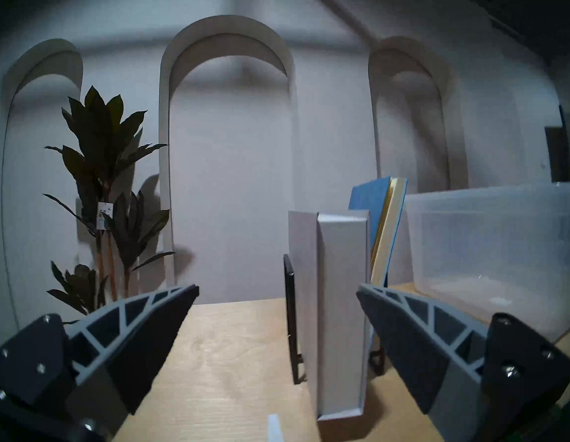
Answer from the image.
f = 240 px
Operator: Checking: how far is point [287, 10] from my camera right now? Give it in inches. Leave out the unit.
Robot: 54.1
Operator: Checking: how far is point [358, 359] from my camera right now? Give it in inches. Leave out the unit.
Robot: 7.0
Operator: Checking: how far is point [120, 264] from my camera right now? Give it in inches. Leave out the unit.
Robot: 46.9
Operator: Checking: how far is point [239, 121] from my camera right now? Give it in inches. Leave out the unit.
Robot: 59.8
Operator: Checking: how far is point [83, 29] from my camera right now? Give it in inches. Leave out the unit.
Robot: 44.6
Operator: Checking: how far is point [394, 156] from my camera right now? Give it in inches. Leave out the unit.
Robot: 68.7
